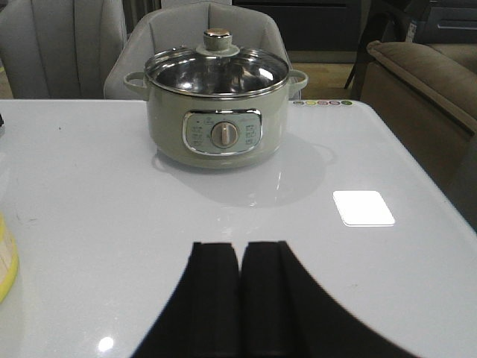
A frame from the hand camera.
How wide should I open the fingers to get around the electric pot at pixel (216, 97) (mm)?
251mm
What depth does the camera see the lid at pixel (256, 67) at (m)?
0.589m
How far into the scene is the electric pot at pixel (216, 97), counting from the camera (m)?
0.518m
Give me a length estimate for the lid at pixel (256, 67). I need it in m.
0.236m
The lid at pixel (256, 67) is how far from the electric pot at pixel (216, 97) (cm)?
11.1cm
